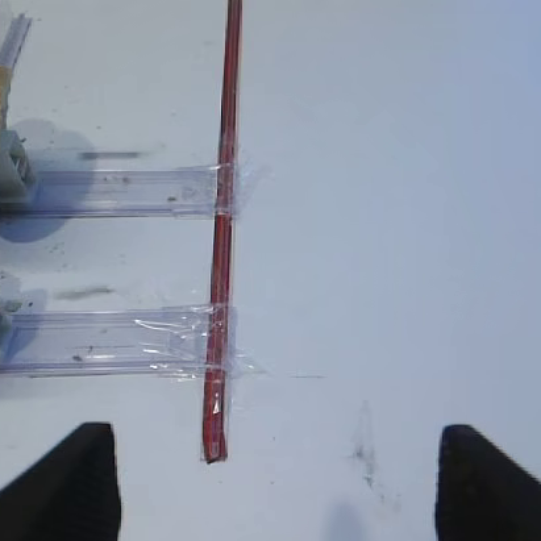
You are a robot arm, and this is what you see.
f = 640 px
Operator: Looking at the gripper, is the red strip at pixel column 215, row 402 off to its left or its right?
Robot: Left
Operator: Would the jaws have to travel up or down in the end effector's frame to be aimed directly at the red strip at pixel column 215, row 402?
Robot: Down
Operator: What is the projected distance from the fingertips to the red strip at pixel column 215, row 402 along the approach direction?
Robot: 177mm
